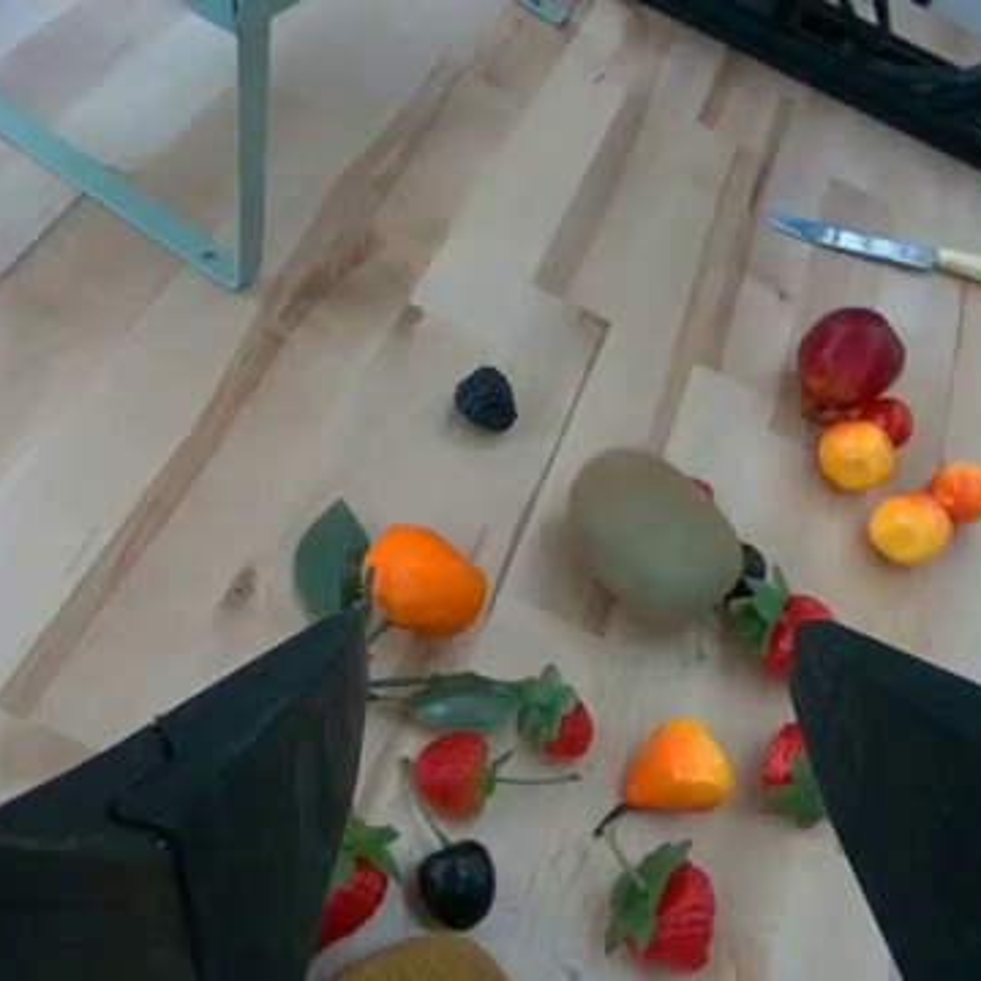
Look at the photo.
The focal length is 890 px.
In the photo, the red apple at pixel (x=851, y=344) is found to the right of the gripper.
For the fingertips to be even with the red apple at pixel (x=851, y=344), the arm must advance 307 mm.
The remaining forward travel before the fingers are even with the leaf at pixel (x=336, y=540) is 200 mm.
Projected onto the approach axis, the distance from the fingertips to the blackberry at pixel (x=480, y=393) comes to 254 mm.
